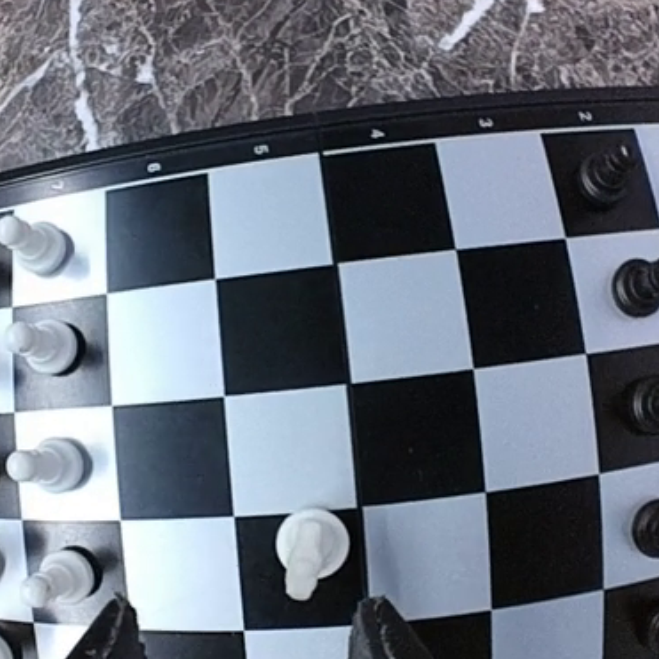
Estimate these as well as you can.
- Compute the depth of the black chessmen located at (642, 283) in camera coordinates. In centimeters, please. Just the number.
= 13.2
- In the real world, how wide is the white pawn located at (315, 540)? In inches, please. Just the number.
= 0.7
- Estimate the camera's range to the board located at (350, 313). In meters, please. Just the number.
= 0.155
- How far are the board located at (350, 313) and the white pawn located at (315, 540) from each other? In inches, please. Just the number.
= 2.3
